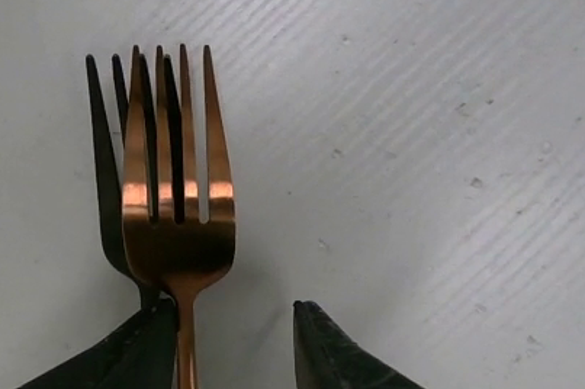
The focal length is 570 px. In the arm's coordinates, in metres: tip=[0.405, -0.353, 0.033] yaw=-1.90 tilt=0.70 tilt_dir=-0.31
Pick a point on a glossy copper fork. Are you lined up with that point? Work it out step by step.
Glossy copper fork: pixel (179, 253)
Spot straight below the gripper: (232, 300)
Error right in the image: about -0.012 m
Error up in the image: about 0.017 m
Image right, in the arm's axes = (cos(yaw), sin(yaw)) = (cos(-1.90), sin(-1.90)) = (-0.323, -0.946)
Image up, in the arm's axes = (-sin(yaw), cos(yaw)) = (0.946, -0.323)
Move = error right * image right + error up * image up = -0.012 * (-0.323, -0.946) + 0.017 * (0.946, -0.323) = (0.020, 0.006) m
New position = tip + move = (0.405, -0.353) + (0.020, 0.006) = (0.425, -0.347) m
Length of the move = sqrt(0.020^2 + 0.006^2) = 0.021 m
Lined up (within 0.02 m)? 0.021 >= 0.02, so no
